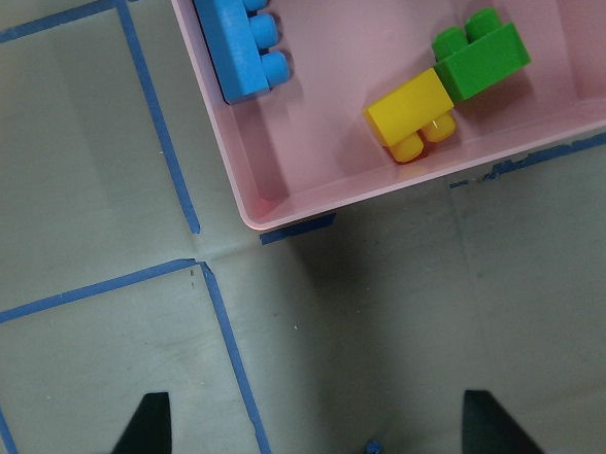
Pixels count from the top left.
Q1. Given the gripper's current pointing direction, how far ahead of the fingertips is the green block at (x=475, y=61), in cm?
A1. 25.5 cm ahead.

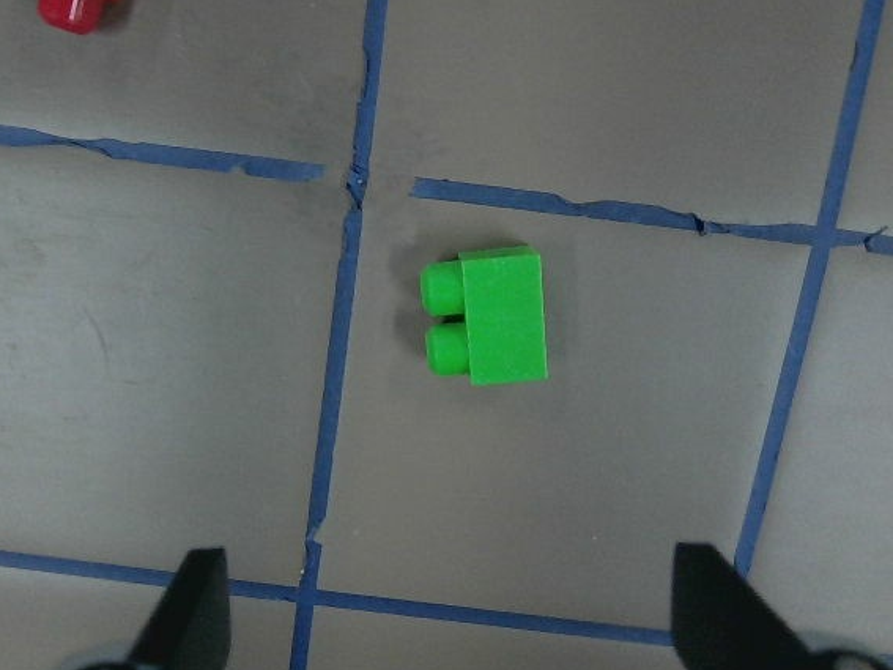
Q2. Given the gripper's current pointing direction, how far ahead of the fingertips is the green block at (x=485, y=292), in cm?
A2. 19.5 cm ahead.

